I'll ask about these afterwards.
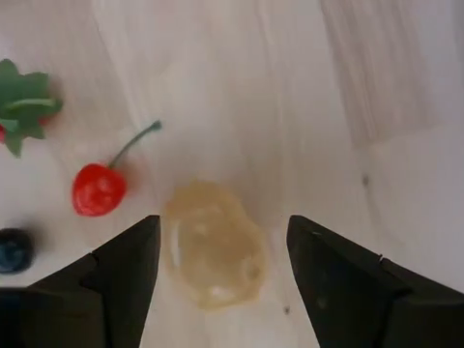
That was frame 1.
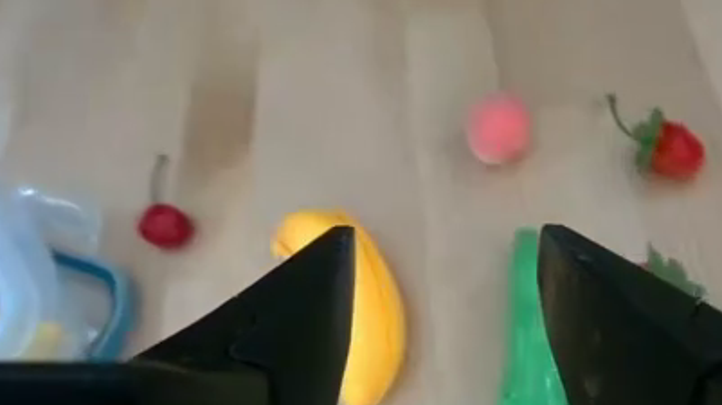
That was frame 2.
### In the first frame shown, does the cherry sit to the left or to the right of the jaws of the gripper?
left

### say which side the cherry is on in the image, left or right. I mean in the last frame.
left

